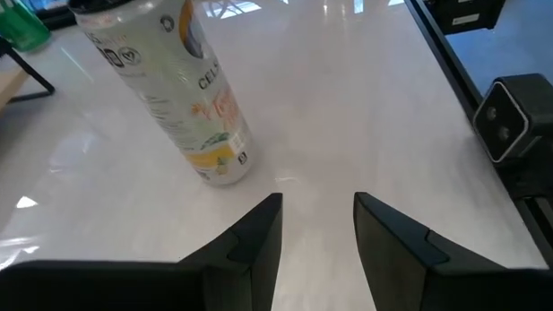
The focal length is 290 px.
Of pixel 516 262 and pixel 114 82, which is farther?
pixel 114 82

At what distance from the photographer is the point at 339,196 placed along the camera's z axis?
0.735ft

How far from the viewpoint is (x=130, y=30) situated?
0.135 metres

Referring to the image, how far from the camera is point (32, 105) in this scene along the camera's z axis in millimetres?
425

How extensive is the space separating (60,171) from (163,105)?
0.761ft

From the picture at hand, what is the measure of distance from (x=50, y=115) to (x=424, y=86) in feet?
1.520

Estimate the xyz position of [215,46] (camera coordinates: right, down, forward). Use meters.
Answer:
(-0.084, -0.152, 0.404)

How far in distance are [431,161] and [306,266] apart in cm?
12.6

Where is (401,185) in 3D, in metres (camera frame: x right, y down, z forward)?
(0.095, 0.022, 0.217)

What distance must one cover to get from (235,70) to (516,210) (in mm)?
305

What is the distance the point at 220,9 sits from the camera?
46.9 cm

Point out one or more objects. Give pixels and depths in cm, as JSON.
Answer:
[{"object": "can", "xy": [173, 82], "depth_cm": 16.2}]

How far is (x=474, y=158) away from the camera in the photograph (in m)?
0.216

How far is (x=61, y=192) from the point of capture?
301 millimetres

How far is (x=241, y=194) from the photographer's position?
0.246 meters

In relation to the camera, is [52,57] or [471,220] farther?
[52,57]

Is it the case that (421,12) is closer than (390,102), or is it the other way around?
(390,102)

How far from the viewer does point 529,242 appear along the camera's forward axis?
0.175 m
